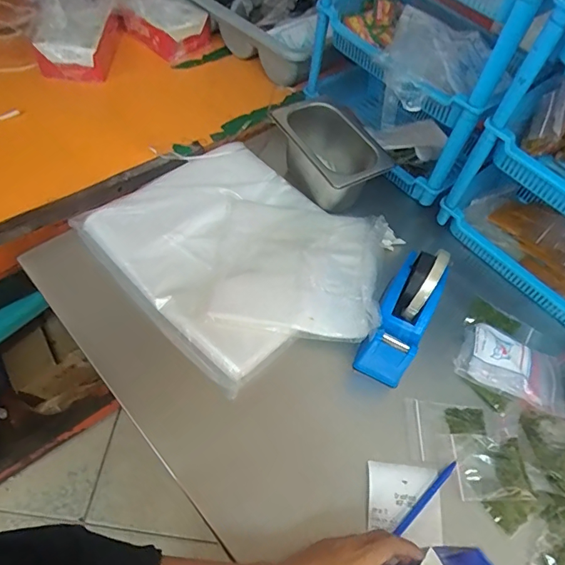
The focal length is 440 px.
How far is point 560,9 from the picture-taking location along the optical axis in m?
0.436

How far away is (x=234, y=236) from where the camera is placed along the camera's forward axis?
0.611 m

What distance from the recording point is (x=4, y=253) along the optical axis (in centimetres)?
63.3

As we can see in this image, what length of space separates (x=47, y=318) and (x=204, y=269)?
732 millimetres

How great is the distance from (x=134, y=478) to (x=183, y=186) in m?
0.902

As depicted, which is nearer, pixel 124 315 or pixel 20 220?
pixel 124 315

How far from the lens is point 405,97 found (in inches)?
23.58

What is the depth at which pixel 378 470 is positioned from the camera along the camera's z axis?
1.577 ft

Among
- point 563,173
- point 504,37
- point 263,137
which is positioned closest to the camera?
point 504,37

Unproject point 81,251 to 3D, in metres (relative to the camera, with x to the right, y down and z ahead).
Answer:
(-0.264, -0.040, 0.579)

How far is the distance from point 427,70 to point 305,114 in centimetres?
17.2

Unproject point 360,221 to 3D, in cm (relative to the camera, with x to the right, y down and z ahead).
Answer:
(11.3, -8.7, 64.8)

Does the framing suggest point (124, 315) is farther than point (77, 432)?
No

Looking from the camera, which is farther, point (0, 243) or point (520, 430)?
point (0, 243)

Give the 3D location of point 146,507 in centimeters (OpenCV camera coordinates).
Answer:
(-36.6, 60.3, 115.9)

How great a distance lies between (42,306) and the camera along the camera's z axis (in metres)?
0.966

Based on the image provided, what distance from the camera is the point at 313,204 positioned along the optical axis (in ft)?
2.221

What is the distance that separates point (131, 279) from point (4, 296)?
21.91 inches

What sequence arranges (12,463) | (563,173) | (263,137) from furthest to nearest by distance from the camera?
(12,463)
(263,137)
(563,173)

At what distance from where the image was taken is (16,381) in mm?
1125

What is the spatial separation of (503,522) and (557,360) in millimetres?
227

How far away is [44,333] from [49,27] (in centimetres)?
70.0

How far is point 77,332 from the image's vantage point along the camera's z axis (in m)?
0.564
